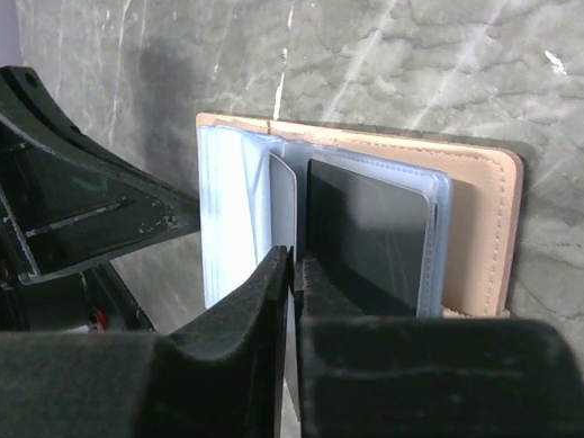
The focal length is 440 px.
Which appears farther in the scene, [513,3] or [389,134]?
[389,134]

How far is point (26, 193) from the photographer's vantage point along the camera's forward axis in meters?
0.21

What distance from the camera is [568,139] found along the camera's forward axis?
9.4cm

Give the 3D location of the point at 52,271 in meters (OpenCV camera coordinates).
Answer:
(-0.112, 0.025, 0.212)

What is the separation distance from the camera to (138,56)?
0.27 m

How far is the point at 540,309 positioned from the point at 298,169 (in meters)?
0.09

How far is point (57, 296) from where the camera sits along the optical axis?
1.300 ft

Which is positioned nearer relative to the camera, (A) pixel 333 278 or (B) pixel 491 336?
(B) pixel 491 336

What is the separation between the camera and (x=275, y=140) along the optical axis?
0.553 feet

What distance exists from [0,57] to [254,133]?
0.52m

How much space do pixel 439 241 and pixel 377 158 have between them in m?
0.03

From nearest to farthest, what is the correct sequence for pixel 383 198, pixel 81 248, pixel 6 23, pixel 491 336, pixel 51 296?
pixel 491 336
pixel 383 198
pixel 81 248
pixel 51 296
pixel 6 23

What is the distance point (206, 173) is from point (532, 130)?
14.3 cm

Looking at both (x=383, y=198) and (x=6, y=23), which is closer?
(x=383, y=198)

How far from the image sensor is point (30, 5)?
0.45 metres

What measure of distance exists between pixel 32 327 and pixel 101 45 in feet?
0.79

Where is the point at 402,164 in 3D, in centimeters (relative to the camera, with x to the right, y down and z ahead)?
(3.0, -1.5, 12.0)

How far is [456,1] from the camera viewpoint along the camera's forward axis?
10.7 cm

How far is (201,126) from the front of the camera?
0.659 feet

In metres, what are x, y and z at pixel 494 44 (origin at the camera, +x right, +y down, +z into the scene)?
(0.049, -0.042, 0.102)

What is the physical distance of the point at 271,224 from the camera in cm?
18.0

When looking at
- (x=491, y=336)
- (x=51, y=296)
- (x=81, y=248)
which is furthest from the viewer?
(x=51, y=296)

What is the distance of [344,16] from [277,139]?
0.05 meters
